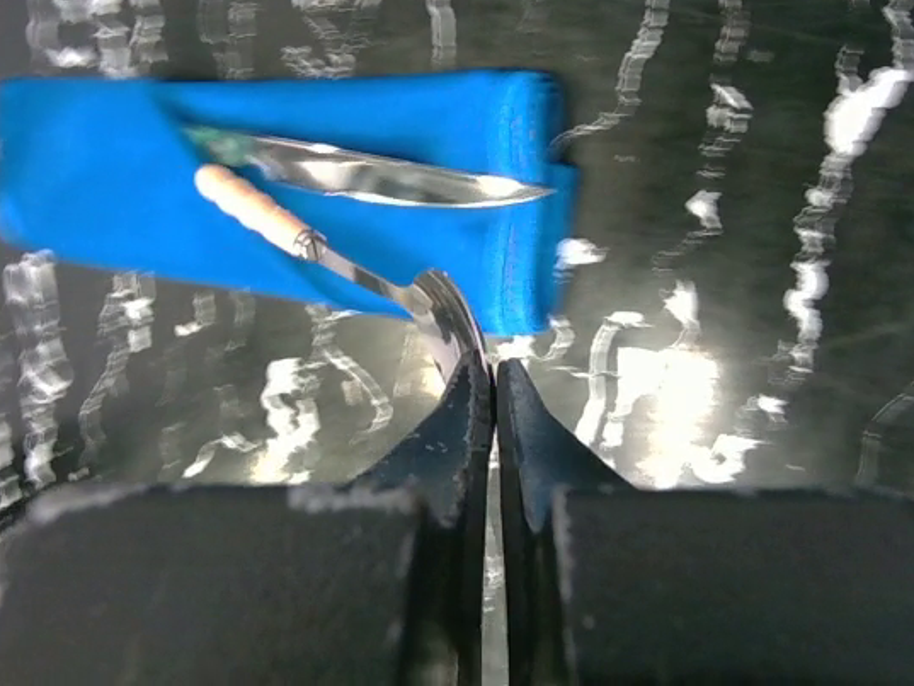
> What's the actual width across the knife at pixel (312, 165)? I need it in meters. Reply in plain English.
The true width of the knife at pixel (312, 165) is 0.017 m.
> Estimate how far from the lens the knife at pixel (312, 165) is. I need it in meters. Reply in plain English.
The knife at pixel (312, 165) has a depth from the camera of 0.247 m.
